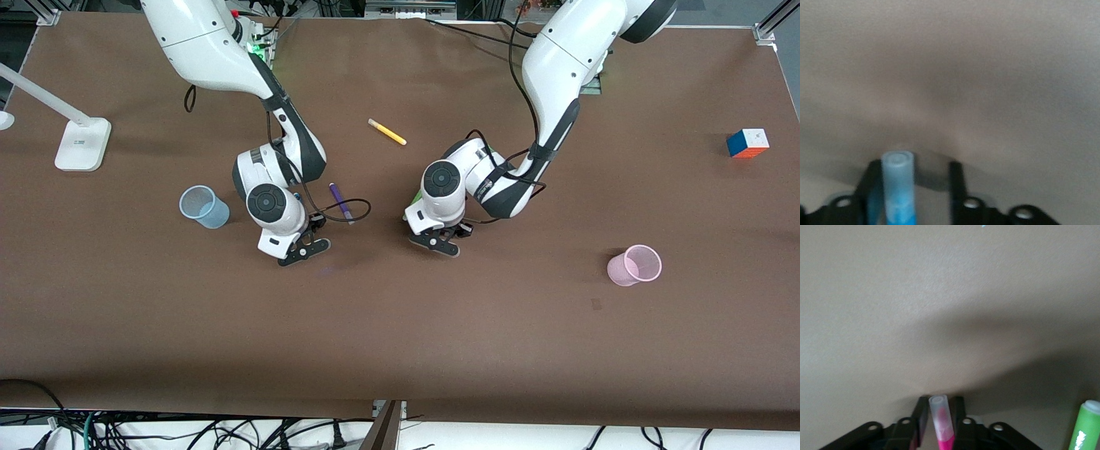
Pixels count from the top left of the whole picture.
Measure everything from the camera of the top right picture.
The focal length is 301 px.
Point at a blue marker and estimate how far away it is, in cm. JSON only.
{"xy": [898, 195], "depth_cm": 15.3}
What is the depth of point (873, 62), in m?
0.143
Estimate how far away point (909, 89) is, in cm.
14.7
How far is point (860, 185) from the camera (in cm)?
13.3
